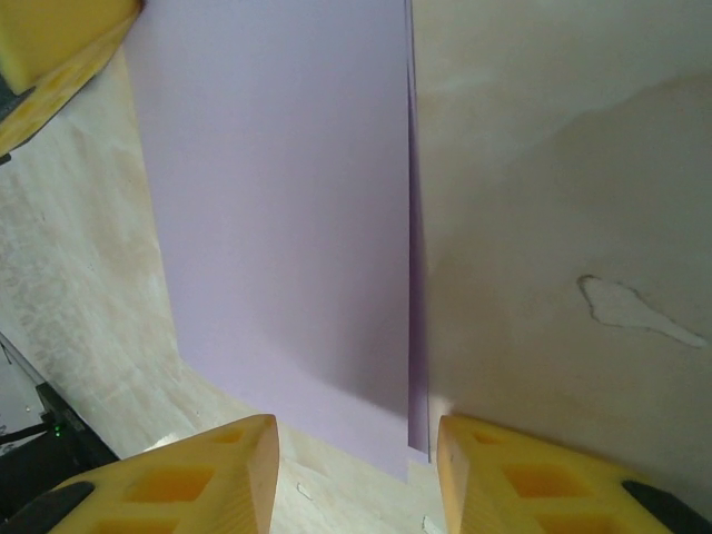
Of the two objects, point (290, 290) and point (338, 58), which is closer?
point (338, 58)

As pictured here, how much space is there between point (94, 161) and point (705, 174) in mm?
189

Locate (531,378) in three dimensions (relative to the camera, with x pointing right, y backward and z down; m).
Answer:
(0.030, -0.076, 0.019)

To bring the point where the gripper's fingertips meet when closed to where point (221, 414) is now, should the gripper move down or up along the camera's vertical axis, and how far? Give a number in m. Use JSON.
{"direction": "down", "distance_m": 0.021}

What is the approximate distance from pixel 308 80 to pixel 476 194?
0.133ft

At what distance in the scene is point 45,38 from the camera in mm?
93

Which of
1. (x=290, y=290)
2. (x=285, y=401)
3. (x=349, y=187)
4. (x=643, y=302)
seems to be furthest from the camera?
(x=285, y=401)

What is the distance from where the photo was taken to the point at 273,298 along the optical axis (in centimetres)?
11.9

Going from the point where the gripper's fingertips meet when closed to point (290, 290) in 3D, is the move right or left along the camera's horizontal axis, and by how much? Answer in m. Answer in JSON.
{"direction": "left", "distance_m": 0.017}

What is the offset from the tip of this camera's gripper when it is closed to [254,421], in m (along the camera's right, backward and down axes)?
(-0.021, 0.008, -0.006)

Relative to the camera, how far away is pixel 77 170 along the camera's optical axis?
0.185 metres

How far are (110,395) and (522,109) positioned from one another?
0.310m

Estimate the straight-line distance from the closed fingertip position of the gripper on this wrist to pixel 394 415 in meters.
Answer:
0.013

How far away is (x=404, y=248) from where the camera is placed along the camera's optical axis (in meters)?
0.084

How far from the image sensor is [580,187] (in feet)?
0.198

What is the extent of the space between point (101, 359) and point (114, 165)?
0.530ft

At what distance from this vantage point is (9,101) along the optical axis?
0.304ft

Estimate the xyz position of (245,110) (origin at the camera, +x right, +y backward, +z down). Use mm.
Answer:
(-26, -101, -37)

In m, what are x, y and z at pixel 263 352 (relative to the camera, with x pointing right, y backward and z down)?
(-0.028, -0.133, 0.024)

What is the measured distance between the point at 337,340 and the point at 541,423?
1.93 inches

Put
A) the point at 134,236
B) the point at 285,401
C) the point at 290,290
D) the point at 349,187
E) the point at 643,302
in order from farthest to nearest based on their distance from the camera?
1. the point at 134,236
2. the point at 285,401
3. the point at 290,290
4. the point at 349,187
5. the point at 643,302

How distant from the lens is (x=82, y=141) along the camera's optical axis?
17.0cm

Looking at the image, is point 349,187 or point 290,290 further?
point 290,290

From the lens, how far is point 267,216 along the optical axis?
0.108m

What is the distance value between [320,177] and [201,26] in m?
0.047

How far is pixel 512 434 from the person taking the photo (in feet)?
0.260
